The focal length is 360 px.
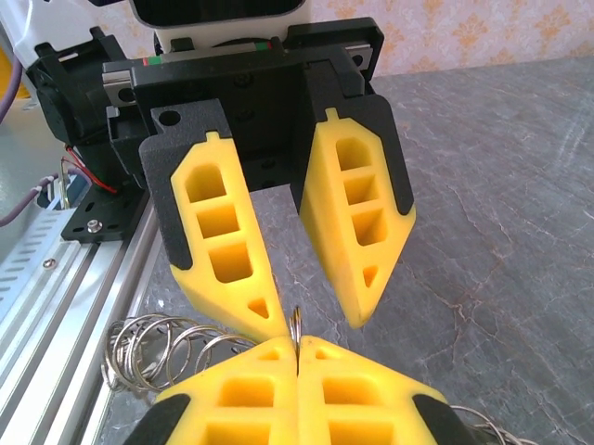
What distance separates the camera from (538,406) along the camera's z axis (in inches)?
8.27

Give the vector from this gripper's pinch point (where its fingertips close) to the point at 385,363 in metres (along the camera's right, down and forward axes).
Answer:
(0.055, 0.060, 0.144)

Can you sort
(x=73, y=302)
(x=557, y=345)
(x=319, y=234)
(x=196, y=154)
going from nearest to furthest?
(x=196, y=154), (x=319, y=234), (x=557, y=345), (x=73, y=302)

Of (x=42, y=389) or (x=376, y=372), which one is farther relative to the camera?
(x=42, y=389)

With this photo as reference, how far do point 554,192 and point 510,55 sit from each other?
0.428m

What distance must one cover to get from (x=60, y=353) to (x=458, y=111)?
50.6cm

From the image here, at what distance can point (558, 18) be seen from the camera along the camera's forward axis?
24.11 inches

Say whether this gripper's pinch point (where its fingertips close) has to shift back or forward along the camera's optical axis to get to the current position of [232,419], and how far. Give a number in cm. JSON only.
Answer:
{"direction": "back", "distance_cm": 3.6}

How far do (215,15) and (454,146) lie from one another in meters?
0.363

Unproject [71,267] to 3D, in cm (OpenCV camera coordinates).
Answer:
(-21.0, 4.4, 32.8)

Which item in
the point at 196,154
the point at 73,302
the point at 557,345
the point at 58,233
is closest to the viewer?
the point at 196,154

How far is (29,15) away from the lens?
290 millimetres

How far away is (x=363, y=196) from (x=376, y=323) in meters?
0.165

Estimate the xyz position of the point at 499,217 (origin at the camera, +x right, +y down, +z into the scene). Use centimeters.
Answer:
(18.1, -0.2, 32.7)

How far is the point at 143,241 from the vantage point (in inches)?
13.62

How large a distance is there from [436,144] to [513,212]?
0.430ft

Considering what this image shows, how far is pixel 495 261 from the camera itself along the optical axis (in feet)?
0.954

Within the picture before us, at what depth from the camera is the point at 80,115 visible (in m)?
0.318

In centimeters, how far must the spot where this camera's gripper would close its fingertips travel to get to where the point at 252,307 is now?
1.9

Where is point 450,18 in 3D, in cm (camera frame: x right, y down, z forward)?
(25.2, -34.0, 60.5)

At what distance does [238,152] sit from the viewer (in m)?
0.147

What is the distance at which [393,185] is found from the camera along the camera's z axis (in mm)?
116

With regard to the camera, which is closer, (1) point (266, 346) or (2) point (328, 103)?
(1) point (266, 346)

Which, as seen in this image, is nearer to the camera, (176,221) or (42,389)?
(176,221)

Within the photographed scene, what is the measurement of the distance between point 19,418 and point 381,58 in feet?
2.199

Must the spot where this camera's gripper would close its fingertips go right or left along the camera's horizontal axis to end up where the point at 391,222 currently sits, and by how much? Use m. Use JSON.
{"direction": "right", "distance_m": 0.028}

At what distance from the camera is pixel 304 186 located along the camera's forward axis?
0.469 feet
